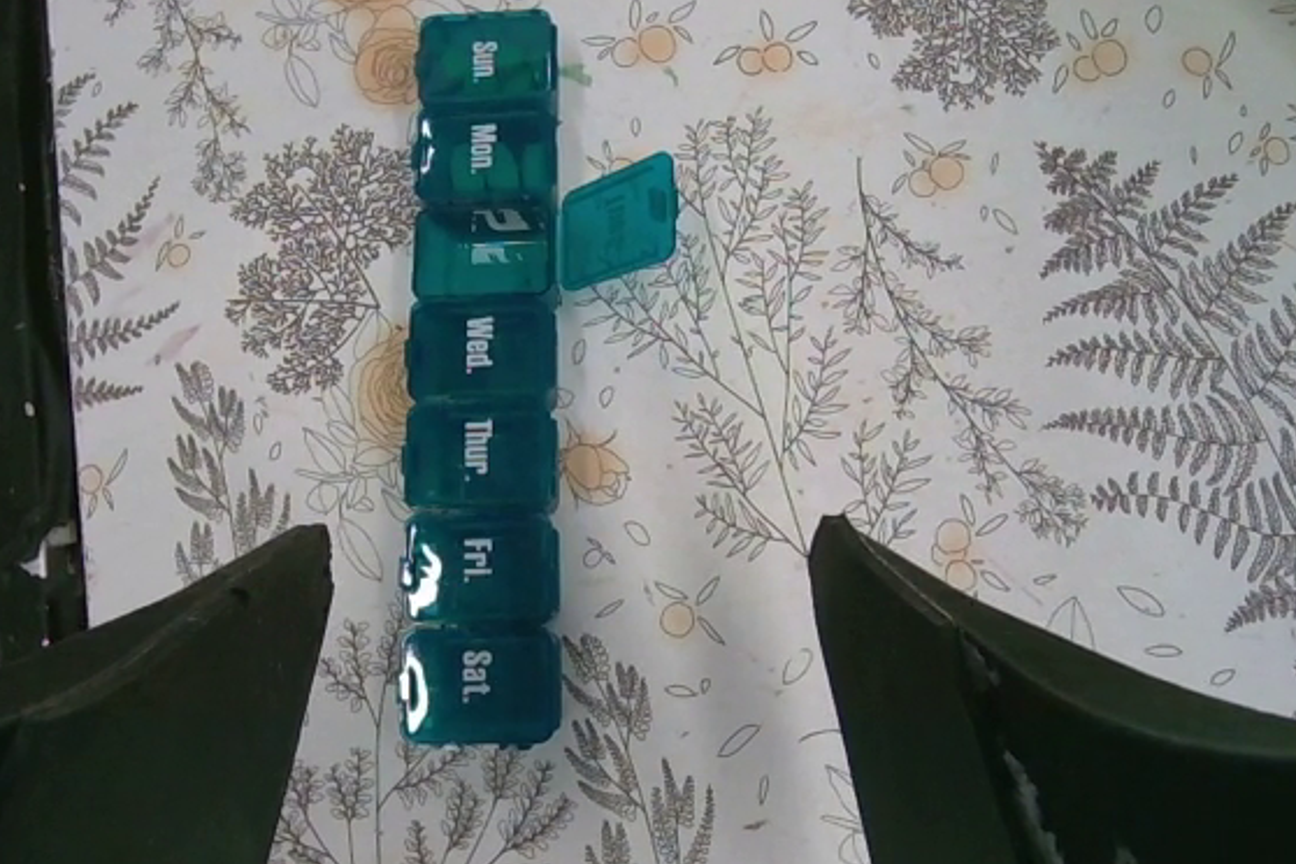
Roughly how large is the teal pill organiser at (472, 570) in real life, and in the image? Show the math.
Actual size: about 4.0 cm
Edges: (402, 569), (558, 569)
Apparent size = 558 - 402 = 156 px
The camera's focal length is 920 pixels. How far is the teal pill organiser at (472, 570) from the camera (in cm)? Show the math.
Distance from the camera = focal length * actual size / apparent size = 920 * 4.0 / 156 = 23.6 cm
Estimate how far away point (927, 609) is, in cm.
10.6
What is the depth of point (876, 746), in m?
0.119
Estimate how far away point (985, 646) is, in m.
0.094
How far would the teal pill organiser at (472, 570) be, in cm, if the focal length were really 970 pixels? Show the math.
Distance from the camera = focal length * actual size / apparent size = 970 * 4.0 / 156 = 24.9 cm
